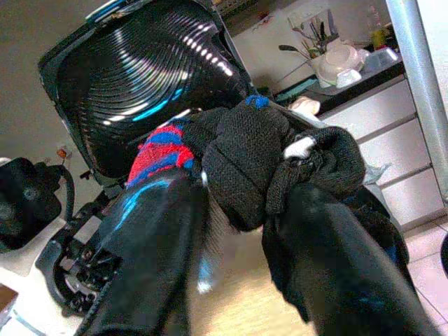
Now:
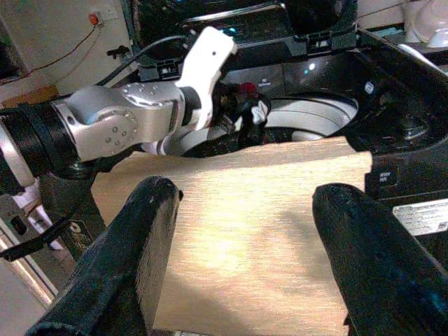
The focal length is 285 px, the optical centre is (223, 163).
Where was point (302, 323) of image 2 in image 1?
out of view
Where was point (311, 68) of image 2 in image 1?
hidden
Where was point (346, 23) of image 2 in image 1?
hidden
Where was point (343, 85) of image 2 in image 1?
hidden
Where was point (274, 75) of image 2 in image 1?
hidden
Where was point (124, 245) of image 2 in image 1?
on the gripper
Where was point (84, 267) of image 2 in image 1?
on the gripper
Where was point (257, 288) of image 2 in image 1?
out of view
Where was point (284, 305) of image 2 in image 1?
out of view
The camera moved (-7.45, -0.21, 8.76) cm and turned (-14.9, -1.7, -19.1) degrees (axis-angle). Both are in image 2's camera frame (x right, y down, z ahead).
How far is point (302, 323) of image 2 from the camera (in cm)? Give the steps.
Same point in image 1: out of view, so can't triangulate
Depth ≈ 39.1 cm
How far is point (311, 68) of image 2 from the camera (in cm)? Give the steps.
Same point in image 1: hidden, so can't triangulate
Depth ≈ 59.1 cm
